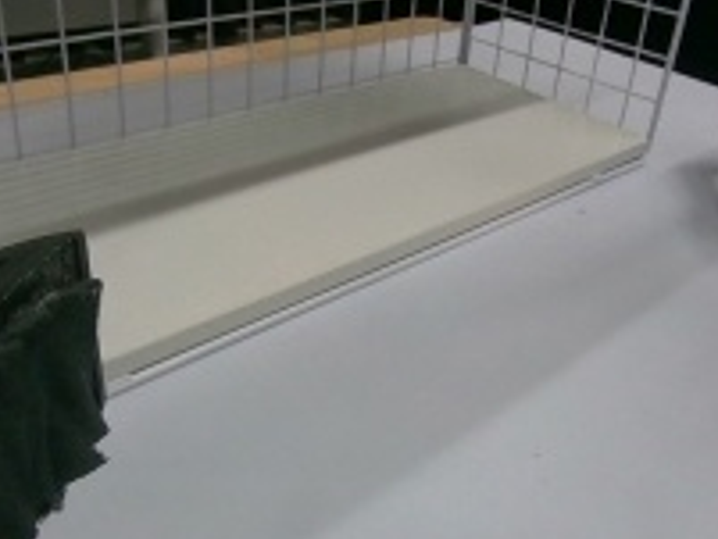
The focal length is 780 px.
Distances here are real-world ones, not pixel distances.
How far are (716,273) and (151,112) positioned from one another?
1.023 ft

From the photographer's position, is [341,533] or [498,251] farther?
[498,251]

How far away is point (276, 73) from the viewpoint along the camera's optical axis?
518mm

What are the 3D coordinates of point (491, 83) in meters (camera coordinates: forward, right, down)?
(0.512, 0.089, -0.125)

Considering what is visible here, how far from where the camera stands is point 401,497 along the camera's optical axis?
23.6cm

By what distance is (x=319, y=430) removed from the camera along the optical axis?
25.9 cm

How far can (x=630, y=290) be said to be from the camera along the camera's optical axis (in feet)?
1.121

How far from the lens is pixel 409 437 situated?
0.258m

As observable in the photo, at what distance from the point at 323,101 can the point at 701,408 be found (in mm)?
278

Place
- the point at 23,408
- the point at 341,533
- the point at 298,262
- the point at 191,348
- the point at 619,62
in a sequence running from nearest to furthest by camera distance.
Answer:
the point at 23,408
the point at 341,533
the point at 191,348
the point at 298,262
the point at 619,62

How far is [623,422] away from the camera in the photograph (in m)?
0.270

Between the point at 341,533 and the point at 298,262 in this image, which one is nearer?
the point at 341,533

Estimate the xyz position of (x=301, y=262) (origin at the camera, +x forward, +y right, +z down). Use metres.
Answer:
(0.316, -0.023, -0.003)

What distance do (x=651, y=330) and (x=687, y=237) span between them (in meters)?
0.092

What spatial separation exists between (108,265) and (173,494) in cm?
10.6

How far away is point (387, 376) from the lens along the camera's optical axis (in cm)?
28.2

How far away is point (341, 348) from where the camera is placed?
11.60 inches

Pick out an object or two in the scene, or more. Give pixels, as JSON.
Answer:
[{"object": "rack", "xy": [180, 80]}]
